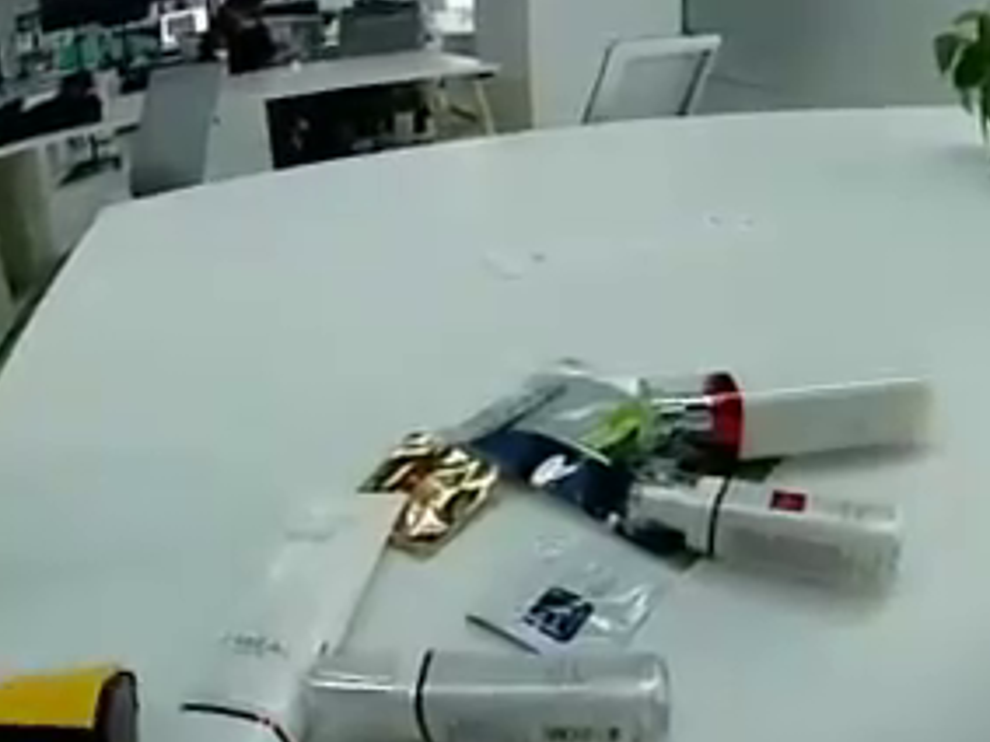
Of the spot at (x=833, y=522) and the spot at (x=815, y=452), the spot at (x=815, y=452) is lower.
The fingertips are 14 cm off the table.
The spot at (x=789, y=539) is 2 cm above the table.
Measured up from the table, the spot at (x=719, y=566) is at 0 cm.
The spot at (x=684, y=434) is 2 cm above the table.
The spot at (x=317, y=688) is 2 cm above the table.
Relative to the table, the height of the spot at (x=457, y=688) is 3 cm.
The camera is 23 cm above the table.
